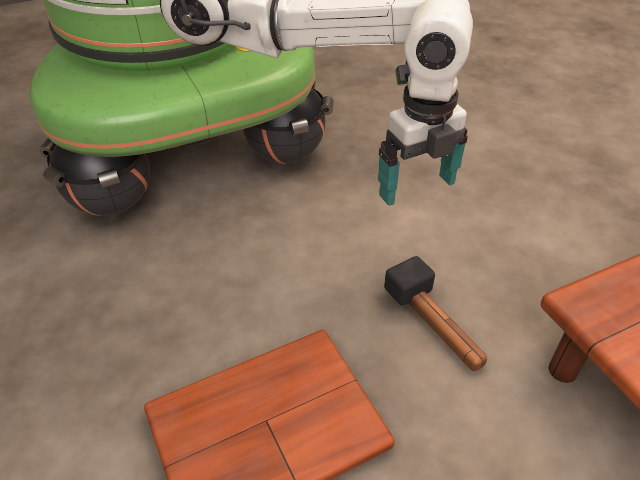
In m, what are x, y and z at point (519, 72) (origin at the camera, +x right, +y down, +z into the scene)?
(0.543, -0.456, 1.582)

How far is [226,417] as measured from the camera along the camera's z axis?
0.83 meters

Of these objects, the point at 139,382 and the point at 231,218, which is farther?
the point at 231,218

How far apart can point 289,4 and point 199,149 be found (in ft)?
2.01

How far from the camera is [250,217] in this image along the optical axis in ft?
3.83

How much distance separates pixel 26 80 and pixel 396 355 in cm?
126.2

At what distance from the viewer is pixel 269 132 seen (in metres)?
1.18

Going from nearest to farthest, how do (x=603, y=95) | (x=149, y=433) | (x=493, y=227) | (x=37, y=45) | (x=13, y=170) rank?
(x=149, y=433)
(x=493, y=227)
(x=13, y=170)
(x=603, y=95)
(x=37, y=45)

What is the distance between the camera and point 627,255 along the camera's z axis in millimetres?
1090

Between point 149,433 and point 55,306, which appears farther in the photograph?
point 55,306

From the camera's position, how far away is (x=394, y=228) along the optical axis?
1.14m

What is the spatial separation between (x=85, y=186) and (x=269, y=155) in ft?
1.21

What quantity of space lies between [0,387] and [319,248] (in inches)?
22.59

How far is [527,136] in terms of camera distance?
1.37m

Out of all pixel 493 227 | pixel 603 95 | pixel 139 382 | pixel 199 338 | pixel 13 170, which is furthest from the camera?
pixel 603 95

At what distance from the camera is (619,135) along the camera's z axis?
136.9 centimetres

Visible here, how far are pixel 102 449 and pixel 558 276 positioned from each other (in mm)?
808

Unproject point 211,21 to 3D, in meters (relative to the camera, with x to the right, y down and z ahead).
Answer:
(-0.143, -0.288, 0.766)

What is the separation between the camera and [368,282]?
1044 mm

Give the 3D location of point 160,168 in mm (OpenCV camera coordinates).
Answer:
(-352, -158, 1283)

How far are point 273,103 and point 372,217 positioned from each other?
297 mm

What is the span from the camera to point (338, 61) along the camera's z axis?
1.63m
